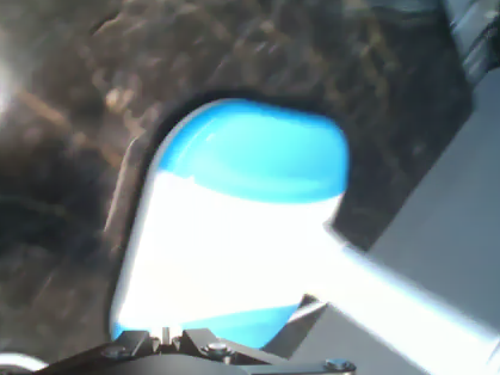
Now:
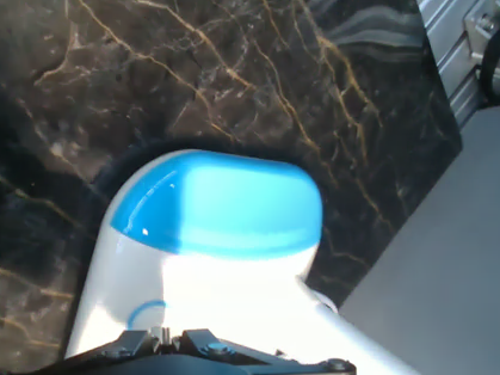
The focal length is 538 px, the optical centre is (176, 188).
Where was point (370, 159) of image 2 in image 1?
[390, 114]
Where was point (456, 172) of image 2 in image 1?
[466, 135]
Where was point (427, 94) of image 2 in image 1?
[442, 54]
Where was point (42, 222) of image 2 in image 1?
[98, 165]
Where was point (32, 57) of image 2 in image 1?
[94, 8]
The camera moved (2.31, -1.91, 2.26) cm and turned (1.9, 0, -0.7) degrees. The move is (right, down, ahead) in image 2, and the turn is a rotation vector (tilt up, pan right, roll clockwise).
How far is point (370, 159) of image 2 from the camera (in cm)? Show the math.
Same point in image 1: (390, 114)
Lens distortion: small
Corrected for the turn = (390, 114) rotated by (-1.9, 0, 0.7) degrees = (390, 135)
Parallax in y = 135 − 159 = -24 px
Pixels from centre = 135 − 188 = -53 px
Depth = (focal length × move down − pixels from centre × move ahead) / parallax = (538 × (-1.91) − (-53) × 2.26) / (-24) = (-1027.58 − (-119.78)) / (-24) = -907.8 / (-24) = 37.8 cm
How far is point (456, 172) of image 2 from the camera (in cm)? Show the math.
Same point in image 1: (466, 135)
Lens distortion: small
Corrected for the turn = (466, 135) rotated by (-1.9, 0, 0.7) degrees = (466, 156)
Parallax in y = 156 − 172 = -16 px
Pixels from centre = 156 − 188 = -32 px
Depth = (focal length × move down − pixels from centre × move ahead) / parallax = (538 × (-1.91) − (-32) × 2.26) / (-16) = (-1027.58 − (-72.32)) / (-16) = -955.26 / (-16) = 59.7 cm
